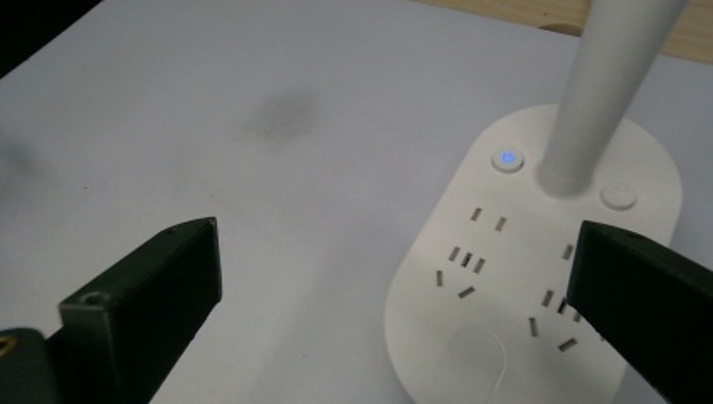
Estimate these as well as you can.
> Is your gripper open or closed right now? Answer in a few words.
Open, with jaws apart
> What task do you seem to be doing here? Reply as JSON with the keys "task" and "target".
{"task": "reaching toward a device, perhaps to press a button or use a socket", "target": "white power strip base with a post"}
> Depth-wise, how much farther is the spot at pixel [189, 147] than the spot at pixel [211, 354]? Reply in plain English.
Roughly 9.0 cm farther from the camera.
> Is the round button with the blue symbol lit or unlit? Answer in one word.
Lit
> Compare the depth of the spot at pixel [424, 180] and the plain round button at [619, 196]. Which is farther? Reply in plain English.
The spot at pixel [424, 180] sits farther back.
